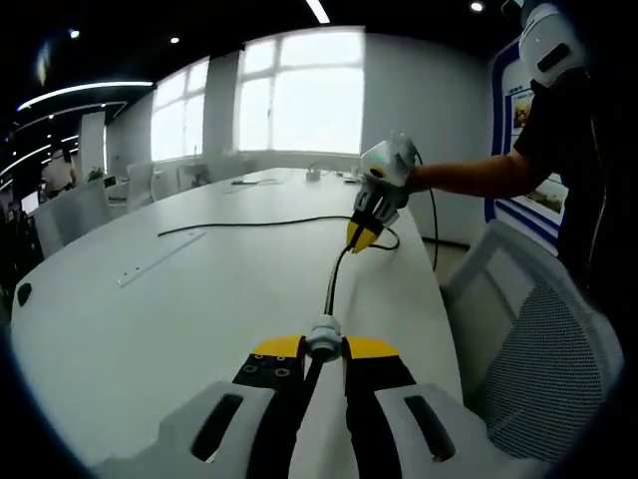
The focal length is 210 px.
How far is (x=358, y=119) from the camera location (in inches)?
82.67

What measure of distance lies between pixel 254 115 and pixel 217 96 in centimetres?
81.9

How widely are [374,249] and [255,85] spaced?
297.0 cm

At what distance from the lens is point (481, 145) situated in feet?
5.487

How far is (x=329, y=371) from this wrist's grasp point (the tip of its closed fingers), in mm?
121

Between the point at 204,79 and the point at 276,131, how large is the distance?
181.1 centimetres

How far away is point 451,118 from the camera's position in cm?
169.4

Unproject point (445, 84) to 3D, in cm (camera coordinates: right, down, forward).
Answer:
(134.4, -172.5, 154.4)

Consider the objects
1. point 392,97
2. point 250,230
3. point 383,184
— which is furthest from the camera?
point 392,97

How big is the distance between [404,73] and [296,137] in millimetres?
1539

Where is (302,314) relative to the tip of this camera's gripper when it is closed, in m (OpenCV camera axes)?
(-0.032, 0.045, 0.168)

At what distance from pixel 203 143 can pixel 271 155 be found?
1.321 metres

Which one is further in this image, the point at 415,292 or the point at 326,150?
the point at 326,150

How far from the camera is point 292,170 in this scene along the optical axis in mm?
1861

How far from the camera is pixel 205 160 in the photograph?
281.8cm

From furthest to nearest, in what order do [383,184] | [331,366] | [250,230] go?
[250,230], [383,184], [331,366]

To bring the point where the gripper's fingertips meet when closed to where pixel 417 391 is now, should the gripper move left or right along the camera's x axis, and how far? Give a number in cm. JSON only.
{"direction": "right", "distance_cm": 2.8}

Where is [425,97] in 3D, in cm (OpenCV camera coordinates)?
(110.9, -156.0, 170.0)

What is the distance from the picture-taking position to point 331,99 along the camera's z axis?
2.079m

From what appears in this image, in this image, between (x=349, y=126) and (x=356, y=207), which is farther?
(x=349, y=126)

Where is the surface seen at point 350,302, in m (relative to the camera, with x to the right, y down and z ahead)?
(0.042, 0.094, 0.311)

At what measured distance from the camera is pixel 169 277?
0.320 metres

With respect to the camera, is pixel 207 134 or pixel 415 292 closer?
pixel 415 292

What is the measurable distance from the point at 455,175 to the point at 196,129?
372.0 centimetres

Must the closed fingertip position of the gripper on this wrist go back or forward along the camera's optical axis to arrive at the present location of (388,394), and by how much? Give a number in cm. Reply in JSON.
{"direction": "back", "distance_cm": 6.2}

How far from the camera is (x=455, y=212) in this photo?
2135 mm

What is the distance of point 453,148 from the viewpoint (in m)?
1.827
